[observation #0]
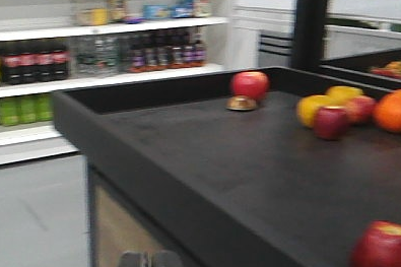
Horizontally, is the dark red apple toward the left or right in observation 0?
right
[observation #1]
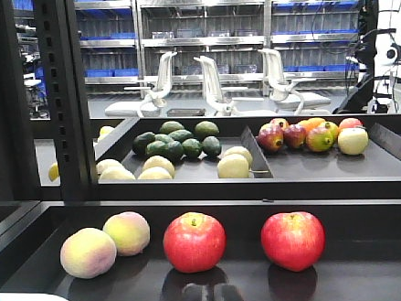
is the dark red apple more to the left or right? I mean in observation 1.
right
